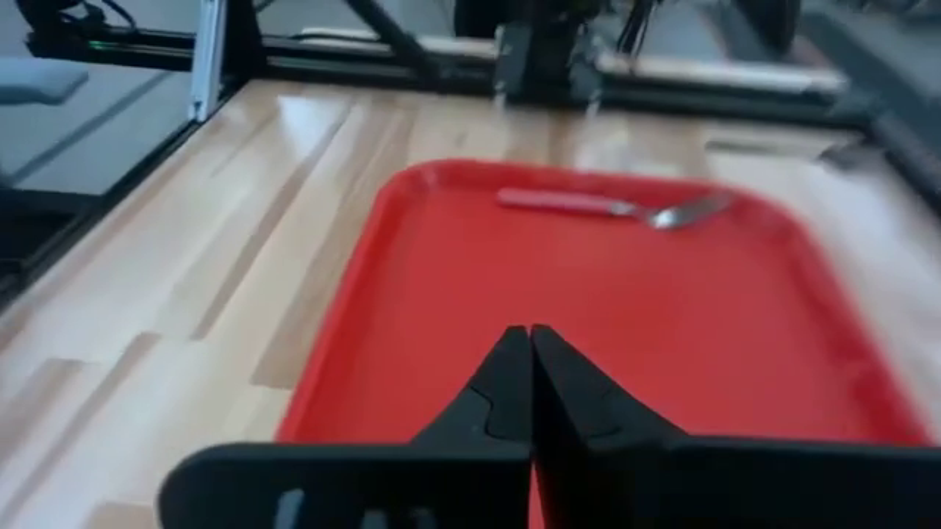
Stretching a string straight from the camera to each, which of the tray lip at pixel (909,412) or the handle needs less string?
The tray lip.

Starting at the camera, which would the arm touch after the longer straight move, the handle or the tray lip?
The handle.

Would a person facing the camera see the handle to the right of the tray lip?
Yes.

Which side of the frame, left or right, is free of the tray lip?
Left.

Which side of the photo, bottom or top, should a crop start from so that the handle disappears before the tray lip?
Top.

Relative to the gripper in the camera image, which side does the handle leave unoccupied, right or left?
Left.

